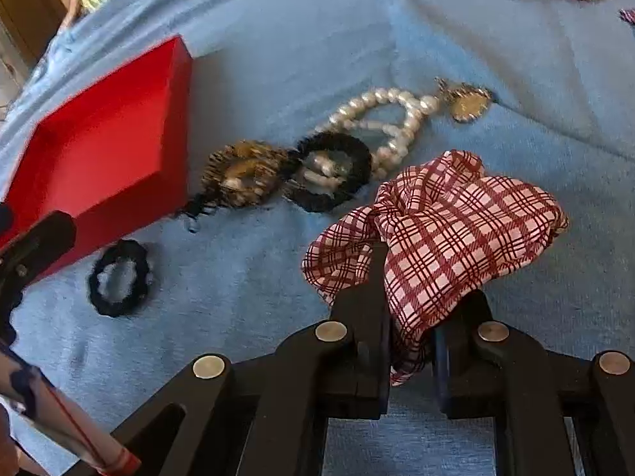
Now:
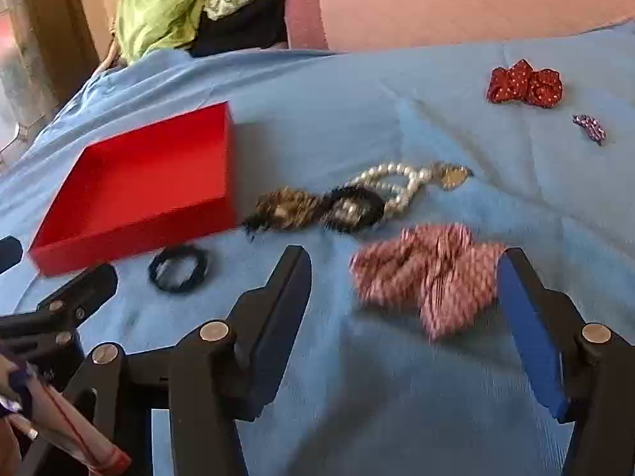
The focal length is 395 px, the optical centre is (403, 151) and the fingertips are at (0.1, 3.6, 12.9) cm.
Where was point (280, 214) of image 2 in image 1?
[233, 185]
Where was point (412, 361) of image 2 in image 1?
[422, 437]
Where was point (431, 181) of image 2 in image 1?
[438, 113]
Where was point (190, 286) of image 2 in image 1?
[132, 305]
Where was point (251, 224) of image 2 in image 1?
[197, 204]
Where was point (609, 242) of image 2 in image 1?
out of view
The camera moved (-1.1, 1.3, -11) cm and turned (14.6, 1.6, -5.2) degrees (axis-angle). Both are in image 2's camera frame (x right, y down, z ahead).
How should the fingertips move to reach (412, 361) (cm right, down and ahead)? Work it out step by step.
In image 1: (422, 437)
Lens distortion: too large to triangulate
Depth by eye ≈ 18.9 cm
Right of the camera ≈ 0.5 cm
Down from the camera ≈ 11.2 cm
Offset = (right, down, depth) - fingertips = (0.5, 11.2, 18.9) - (0.1, 3.6, 12.9) = (0.4, 7.6, 6.0) cm
Is that point where the fingertips would close? no
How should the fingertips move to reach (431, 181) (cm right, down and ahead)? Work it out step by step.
In image 1: (438, 113)
Lens distortion: small
With the camera's turn undone = (438, 113) rotated by (-14.6, -1.6, 5.2) degrees = (426, 217)
Parallax in y = 217 - 181 = 36 px
Pixels from centre = 217 - 151 = 66 px
Depth = (focal length · move down - pixels from centre · move ahead) / parallax = (395 · 1.3 - 66 · (-11)) / 36 = (513.5 - (-726)) / 36 = 1239.5 / 36 = 34.4 cm
Right of the camera = (x - centre x) · depth / focal length = (431 - 403) · 34.4 / 395 = 2.4 cm
Down from the camera = (y - centre y) · depth / focal length = (181 - 151) · 34.4 / 395 = 2.6 cm
Offset = (right, down, depth) - fingertips = (2.4, 2.6, 34.4) - (0.1, 3.6, 12.9) = (2.3, -1.0, 21.5) cm
Is that point where the fingertips would close? no
